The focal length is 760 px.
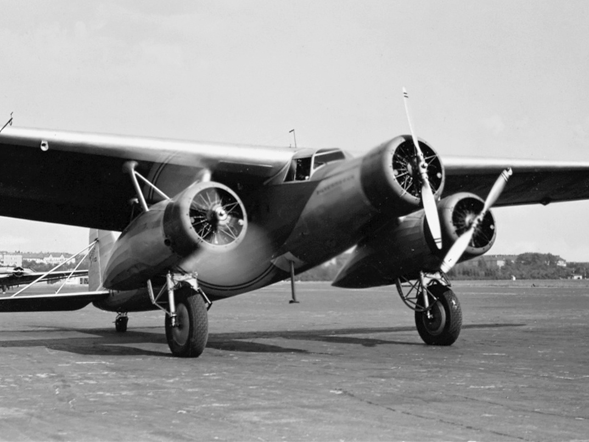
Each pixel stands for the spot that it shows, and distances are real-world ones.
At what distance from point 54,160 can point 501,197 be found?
11.0 m

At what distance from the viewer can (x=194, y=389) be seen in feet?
30.2

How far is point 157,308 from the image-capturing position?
15104mm

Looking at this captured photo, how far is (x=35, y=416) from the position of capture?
7219mm

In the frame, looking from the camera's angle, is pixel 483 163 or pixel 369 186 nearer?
pixel 369 186

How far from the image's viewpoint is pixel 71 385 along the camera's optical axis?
9.53 meters

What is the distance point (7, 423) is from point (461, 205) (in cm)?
969

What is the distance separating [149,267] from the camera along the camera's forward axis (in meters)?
13.4

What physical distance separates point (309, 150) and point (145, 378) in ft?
17.9

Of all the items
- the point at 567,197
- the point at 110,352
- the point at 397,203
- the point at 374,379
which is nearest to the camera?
the point at 374,379

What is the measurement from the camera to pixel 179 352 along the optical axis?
13255 mm

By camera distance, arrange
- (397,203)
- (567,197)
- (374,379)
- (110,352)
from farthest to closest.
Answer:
1. (567,197)
2. (110,352)
3. (397,203)
4. (374,379)

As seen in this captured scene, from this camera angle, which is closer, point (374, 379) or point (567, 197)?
point (374, 379)

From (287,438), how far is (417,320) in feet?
31.6

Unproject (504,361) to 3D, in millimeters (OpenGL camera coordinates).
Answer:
(3356, -2243, -12205)

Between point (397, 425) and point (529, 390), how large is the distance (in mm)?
2964

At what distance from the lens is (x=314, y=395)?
339 inches

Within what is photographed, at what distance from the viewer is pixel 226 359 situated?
42.6ft

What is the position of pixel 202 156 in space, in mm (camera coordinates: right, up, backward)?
(-1645, 1153, -13641)

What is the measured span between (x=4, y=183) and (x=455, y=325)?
913 centimetres

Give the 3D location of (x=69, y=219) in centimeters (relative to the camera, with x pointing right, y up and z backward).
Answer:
(-495, 4, -1670)

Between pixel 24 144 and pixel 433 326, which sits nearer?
pixel 24 144

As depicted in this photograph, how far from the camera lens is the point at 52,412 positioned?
749 centimetres
